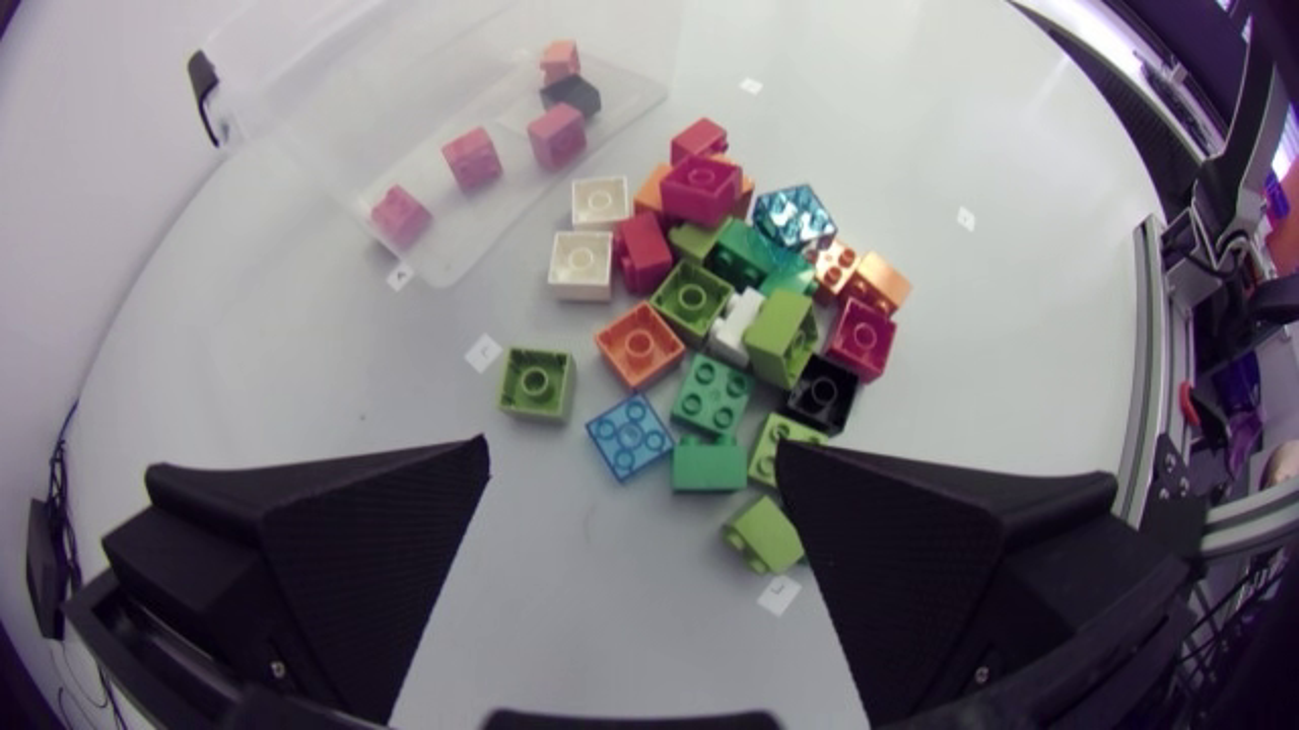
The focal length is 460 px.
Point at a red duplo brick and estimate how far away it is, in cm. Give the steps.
Location: (642, 252)
Endpoints: (631, 218), (654, 288)
Span in the image = sqrt((654 - 631)^2 + (288 - 218)^2) = 74 px
Actual span: about 3.8 cm
Depth = focal length * actual span / span in the image = 460 * 3.8 / 74 = 23.6 cm
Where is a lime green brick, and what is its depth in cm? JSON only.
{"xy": [760, 534], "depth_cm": 17.3}
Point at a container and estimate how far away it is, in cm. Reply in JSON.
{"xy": [362, 80], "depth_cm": 12.4}
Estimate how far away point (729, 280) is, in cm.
23.8
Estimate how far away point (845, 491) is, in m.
0.073
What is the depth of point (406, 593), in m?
0.064
